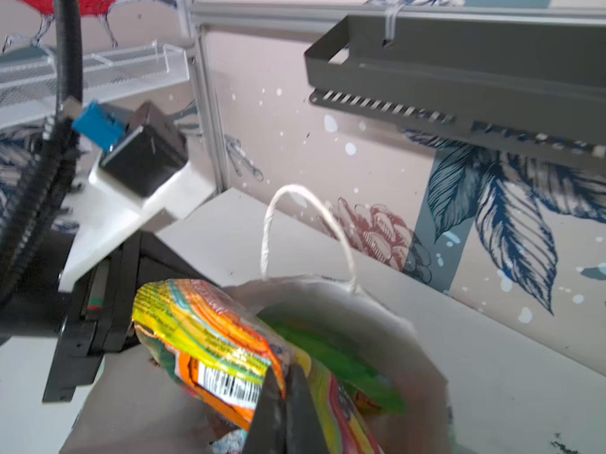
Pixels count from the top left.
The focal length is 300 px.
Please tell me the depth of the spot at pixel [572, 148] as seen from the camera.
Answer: Around 11.1 inches.
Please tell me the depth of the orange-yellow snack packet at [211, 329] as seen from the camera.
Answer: Around 4.4 inches.
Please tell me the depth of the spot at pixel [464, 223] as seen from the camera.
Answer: Around 20.7 inches.
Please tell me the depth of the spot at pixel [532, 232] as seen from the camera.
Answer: Around 18.6 inches.
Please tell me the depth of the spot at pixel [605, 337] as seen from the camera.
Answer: Around 18.8 inches.
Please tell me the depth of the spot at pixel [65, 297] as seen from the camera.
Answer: Around 6.1 inches.
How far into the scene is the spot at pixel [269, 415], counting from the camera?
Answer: That's 2.9 inches.
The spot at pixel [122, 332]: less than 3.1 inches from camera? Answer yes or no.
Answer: No.
